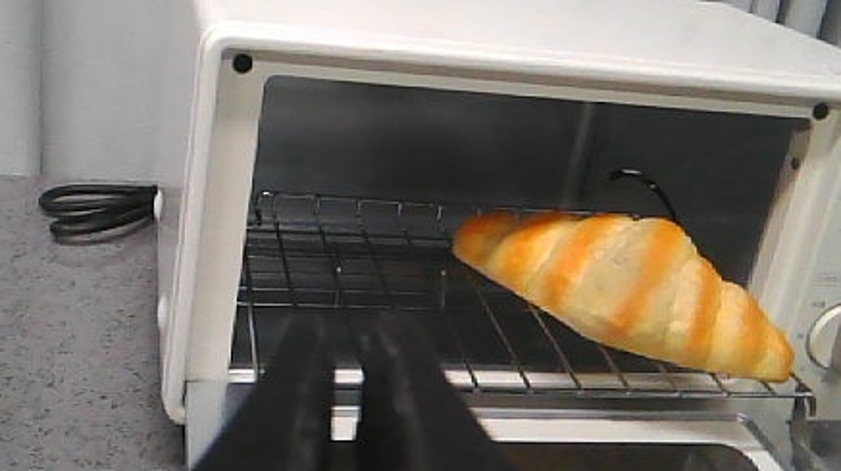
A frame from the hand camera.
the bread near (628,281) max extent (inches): 6
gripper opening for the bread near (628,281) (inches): 2
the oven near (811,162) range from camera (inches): 18
